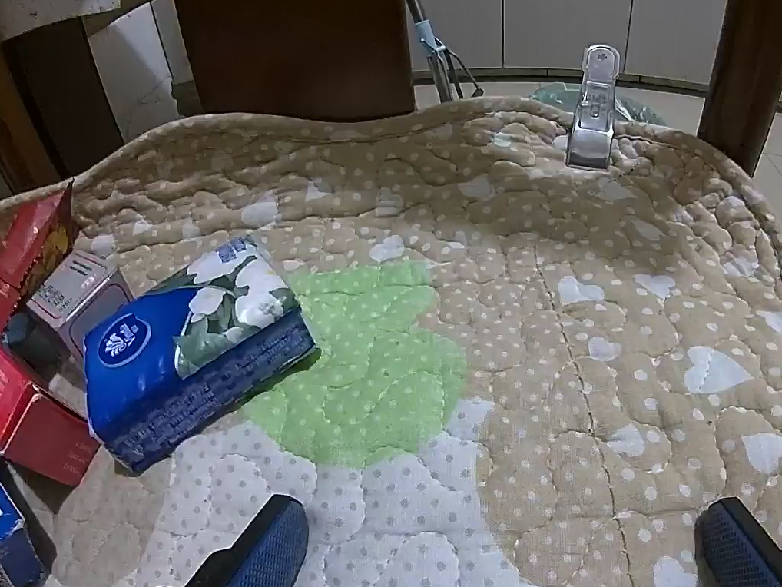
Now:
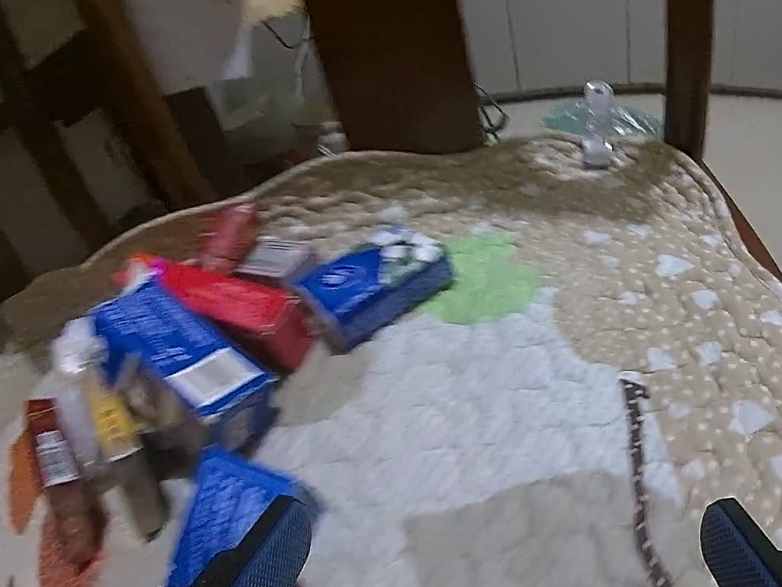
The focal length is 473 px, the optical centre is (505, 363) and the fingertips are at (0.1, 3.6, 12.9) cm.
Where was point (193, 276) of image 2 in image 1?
out of view
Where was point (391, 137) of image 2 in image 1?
[272, 98]
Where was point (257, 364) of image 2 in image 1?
[3, 496]
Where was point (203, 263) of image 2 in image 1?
out of view
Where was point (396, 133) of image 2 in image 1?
[279, 94]
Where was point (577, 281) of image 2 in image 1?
[535, 391]
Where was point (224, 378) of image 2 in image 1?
out of view
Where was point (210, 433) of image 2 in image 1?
out of view
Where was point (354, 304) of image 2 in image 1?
[131, 401]
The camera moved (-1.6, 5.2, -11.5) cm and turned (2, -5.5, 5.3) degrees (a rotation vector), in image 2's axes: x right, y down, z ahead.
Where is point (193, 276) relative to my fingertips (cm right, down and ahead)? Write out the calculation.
Same point in image 1: out of view, so can't triangulate
Depth by eye ≈ 20.6 cm
Right of the camera ≈ -16.4 cm
Down from the camera ≈ -4.6 cm
From the fingertips = (right, down, depth) - fingertips = (-16.4, -4.6, 20.6) - (0.1, 3.6, 12.9) = (-16.5, -8.2, 7.7) cm
Between the fingers? no
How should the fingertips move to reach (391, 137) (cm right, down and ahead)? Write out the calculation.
Same point in image 1: (272, 98)
Lens distortion: too large to triangulate
Depth by eye ≈ 27.5 cm
Right of the camera ≈ -7.4 cm
Down from the camera ≈ -14.7 cm
From the fingertips = (right, down, depth) - fingertips = (-7.4, -14.7, 27.5) - (0.1, 3.6, 12.9) = (-7.5, -18.3, 14.6) cm
Between the fingers? no
